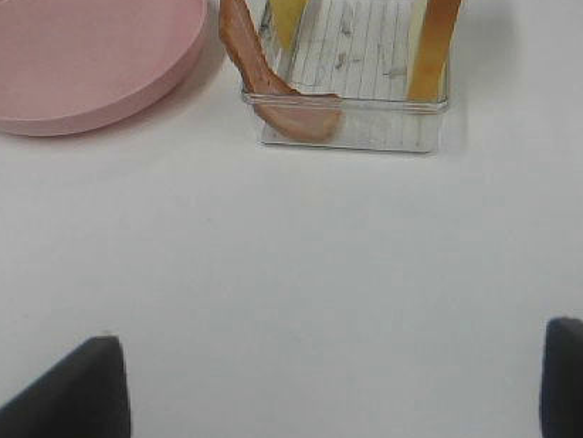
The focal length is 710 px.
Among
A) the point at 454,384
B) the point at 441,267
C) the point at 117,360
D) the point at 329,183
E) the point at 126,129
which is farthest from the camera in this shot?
the point at 126,129

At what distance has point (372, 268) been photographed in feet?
1.362

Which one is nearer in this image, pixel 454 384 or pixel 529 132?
pixel 454 384

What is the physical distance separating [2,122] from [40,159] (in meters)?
0.034

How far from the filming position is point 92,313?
412mm

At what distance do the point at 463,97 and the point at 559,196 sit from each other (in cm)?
10.6

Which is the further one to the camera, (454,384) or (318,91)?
(318,91)

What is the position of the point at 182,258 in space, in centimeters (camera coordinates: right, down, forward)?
(-6.5, 2.4, 43.1)

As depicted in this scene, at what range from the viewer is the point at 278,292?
1.346 ft

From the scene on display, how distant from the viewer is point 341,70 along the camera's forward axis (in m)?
0.526

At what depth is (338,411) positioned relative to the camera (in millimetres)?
364

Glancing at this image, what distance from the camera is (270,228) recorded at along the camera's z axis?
0.439m

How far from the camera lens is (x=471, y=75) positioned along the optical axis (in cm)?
51.3

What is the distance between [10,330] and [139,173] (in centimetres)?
12.7

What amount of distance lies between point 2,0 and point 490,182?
41.8cm

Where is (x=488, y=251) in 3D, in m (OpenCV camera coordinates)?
(0.117, 0.019, 0.416)

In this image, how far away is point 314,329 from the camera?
39.4 cm

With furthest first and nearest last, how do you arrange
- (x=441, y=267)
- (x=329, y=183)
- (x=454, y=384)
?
(x=329, y=183), (x=441, y=267), (x=454, y=384)

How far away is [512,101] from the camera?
494 millimetres

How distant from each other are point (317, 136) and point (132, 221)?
5.15 inches

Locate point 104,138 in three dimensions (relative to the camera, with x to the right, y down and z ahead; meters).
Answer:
(-0.130, -0.056, 0.500)

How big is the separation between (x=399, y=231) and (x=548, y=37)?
22.2 centimetres

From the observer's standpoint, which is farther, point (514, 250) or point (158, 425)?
point (514, 250)
